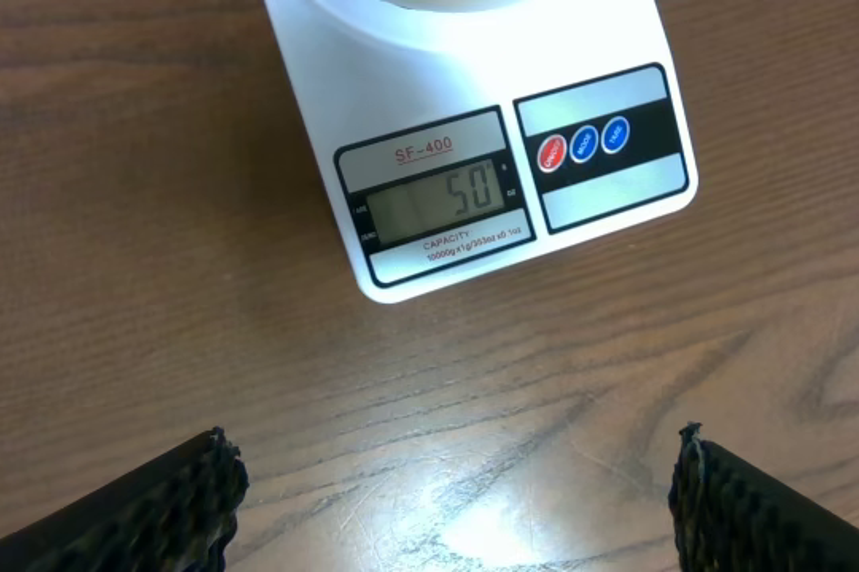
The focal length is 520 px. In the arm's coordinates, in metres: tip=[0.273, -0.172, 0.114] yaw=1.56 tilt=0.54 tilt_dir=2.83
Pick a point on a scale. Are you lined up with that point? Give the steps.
Scale: pixel (495, 113)
Where the gripper would land: (409, 383)
Gap right in the picture ≈ 0.030 m
Gap up in the picture ≈ 0.107 m
Picture right, in the arm's axes = (cos(yaw), sin(yaw)) = (cos(1.56), sin(1.56)) = (0.011, 1.000)
Picture up, in the arm's axes = (-sin(yaw), cos(yaw)) = (-1.000, 0.011)
Move = gap right × picture right + gap up × picture up = 0.030 × (0.011, 1.000) + 0.107 × (-1.000, 0.011) = (-0.107, 0.031) m
Goal = tip + move = (0.273, -0.172) + (-0.107, 0.031) = (0.166, -0.141) m
Length of the move = √((-0.107)² + 0.031²) = 0.111 m
Lined up (within 0.02 m)? 0.111 ≥ 0.02, so no
